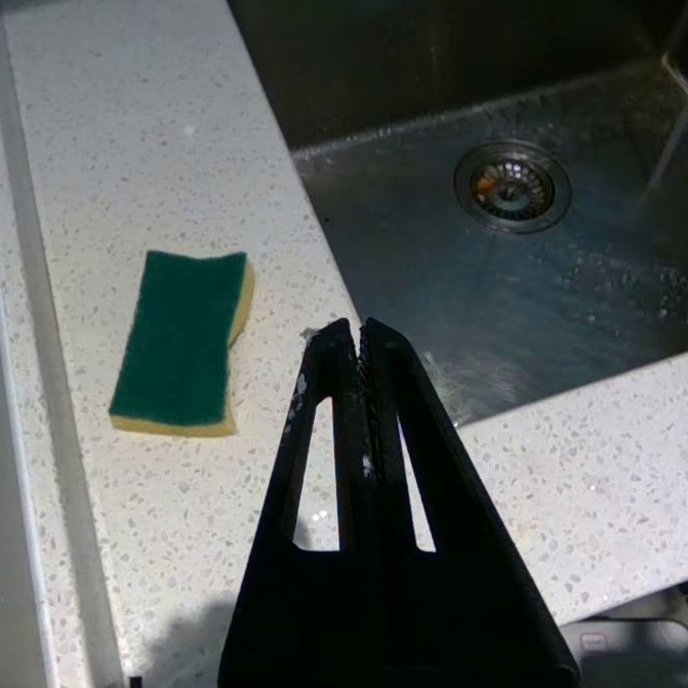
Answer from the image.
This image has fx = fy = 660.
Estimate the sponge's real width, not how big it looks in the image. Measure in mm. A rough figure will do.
59 mm
